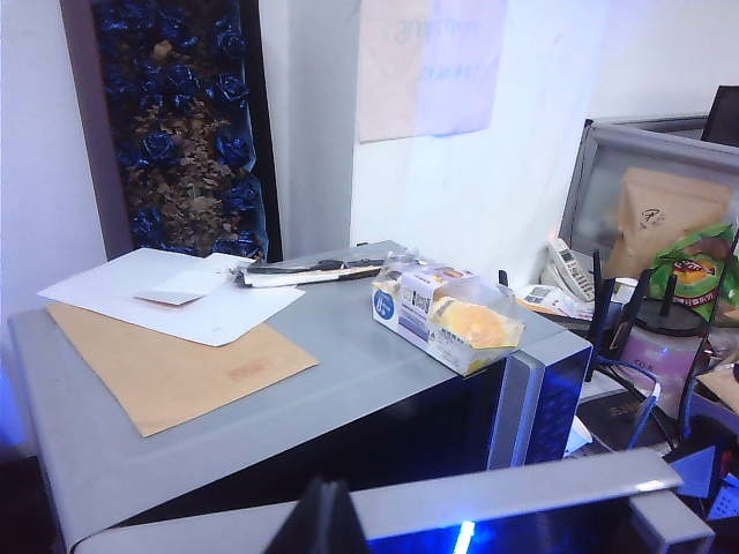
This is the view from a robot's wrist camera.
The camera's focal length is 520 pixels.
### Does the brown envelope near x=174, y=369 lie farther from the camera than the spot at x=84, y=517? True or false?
True.

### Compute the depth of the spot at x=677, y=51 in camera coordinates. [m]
It's 1.481 metres away.

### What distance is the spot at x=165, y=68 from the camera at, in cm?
66.8 centimetres or so.

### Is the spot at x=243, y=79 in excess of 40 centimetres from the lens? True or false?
True.

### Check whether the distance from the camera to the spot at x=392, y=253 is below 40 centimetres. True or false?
False.

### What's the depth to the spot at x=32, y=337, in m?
About 0.442 metres from the camera.

